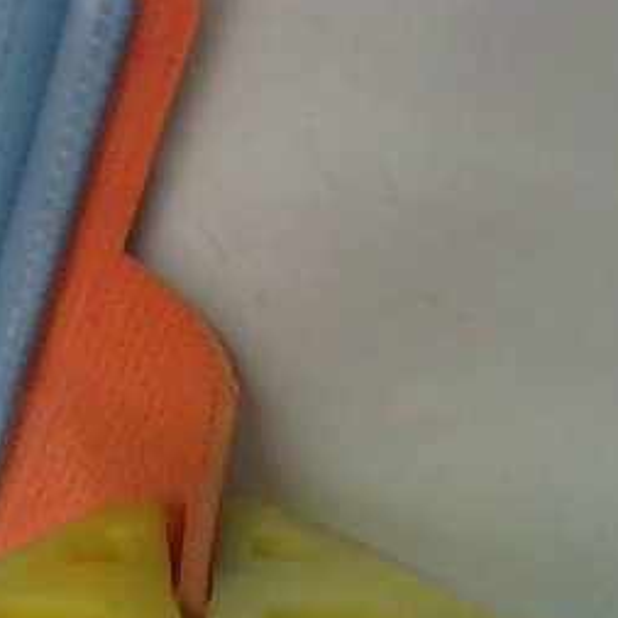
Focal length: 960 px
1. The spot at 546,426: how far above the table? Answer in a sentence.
It's 0.0 cm up.
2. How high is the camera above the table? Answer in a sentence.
The camera is at 8.5 cm.
